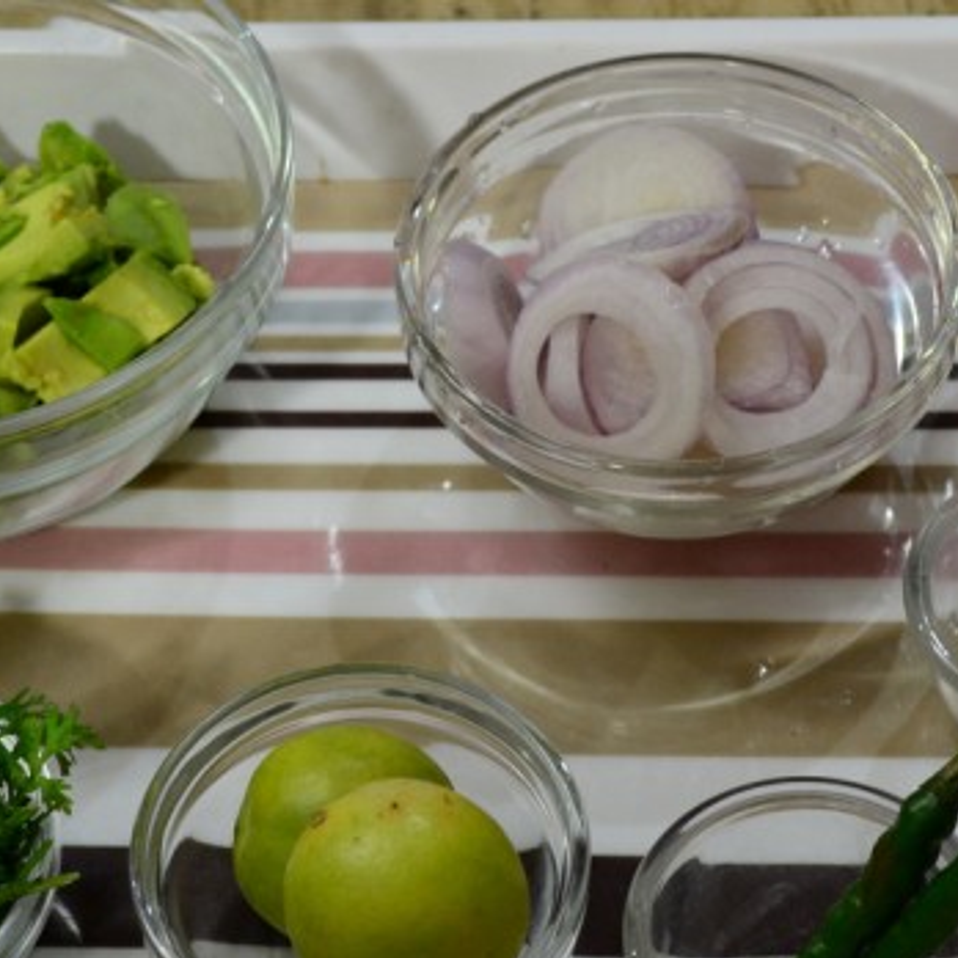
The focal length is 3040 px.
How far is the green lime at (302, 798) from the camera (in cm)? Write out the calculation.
Endpoints: (244, 899), (418, 745)
Real span ≈ 4.7 cm
Span in pixels = √((418 − 244)² + (899 − 745)²) = 232 px
Depth = focal length × real span / span in pixels = 3040 × 4.7 / 232 = 61.6 cm
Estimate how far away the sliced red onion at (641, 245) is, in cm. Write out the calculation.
Endpoints: (534, 262), (746, 238)
Real span ≈ 4.7 cm
Span in pixels = √((746 − 534)² + (262 − 238)²) = 213 px
Depth = focal length × real span / span in pixels = 3040 × 4.7 / 213 = 67.1 cm
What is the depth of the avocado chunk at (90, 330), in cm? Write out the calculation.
Endpoints: (53, 297), (132, 359)
Real span ≈ 2.2 cm
Span in pixels = √((132 − 53)² + (359 − 297)²) = 100 px
Depth = focal length × real span / span in pixels = 3040 × 2.2 / 100 = 66.9 cm
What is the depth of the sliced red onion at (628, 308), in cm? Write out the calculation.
Endpoints: (507, 360), (712, 362)
Real span ≈ 4.4 cm
Span in pixels = √((712 − 507)² + (362 − 360)²) = 205 px
Depth = focal length × real span / span in pixels = 3040 × 4.4 / 205 = 65.2 cm
